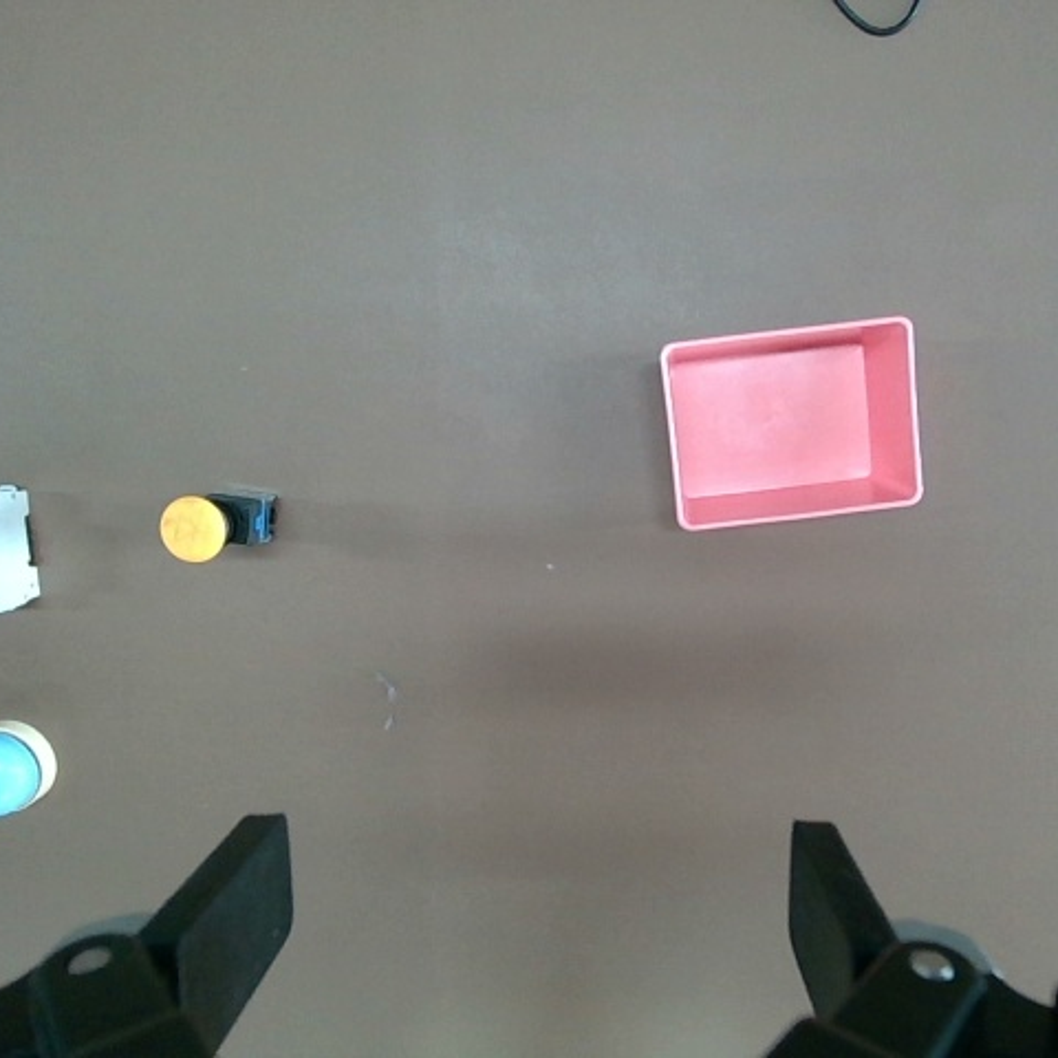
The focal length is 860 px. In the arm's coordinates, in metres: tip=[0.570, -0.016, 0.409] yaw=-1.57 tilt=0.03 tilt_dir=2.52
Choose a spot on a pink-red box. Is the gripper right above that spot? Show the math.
Pink-red box: at (799, 505)
Spot straight below the gripper: (592, 537)
Error right in the image ~ 0.128 m
Error up in the image ~ 0.025 m
Image right, in the arm's axes = (cos(yaw), sin(yaw)) = (cos(-1.57), sin(-1.57)) = (0.001, -1.000)
Image up, in the arm's axes = (-sin(yaw), cos(yaw)) = (1.000, 0.001)
Move = error right * image right + error up * image up = 0.128 * (0.001, -1.000) + 0.025 * (1.000, 0.001) = (0.025, -0.128) m
Goal = tip + move = (0.570, -0.016) + (0.025, -0.128) = (0.595, -0.144) m
Length of the move = sqrt(0.025**2 + (-0.128)**2) = 0.130 m
Lined up (within 0.02 m)? 0.130 >= 0.02, so no
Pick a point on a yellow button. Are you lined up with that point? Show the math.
Yellow button: at (195, 523)
Spot straight below the gripper: (592, 537)
Error right in the image ~ -0.229 m
Error up in the image ~ 0.022 m
Image right, in the arm's axes = (cos(yaw), sin(yaw)) = (cos(-1.57), sin(-1.57)) = (0.001, -1.000)
Image up, in the arm's axes = (-sin(yaw), cos(yaw)) = (1.000, 0.001)
Move = error right * image right + error up * image up = -0.229 * (0.001, -1.000) + 0.022 * (1.000, 0.001) = (0.022, 0.229) m
Goal = tip + move = (0.570, -0.016) + (0.022, 0.229) = (0.592, 0.213) m
Length of the move = sqrt(0.022**2 + 0.229**2) = 0.230 m
Lined up (within 0.02 m)? 0.230 >= 0.02, so no
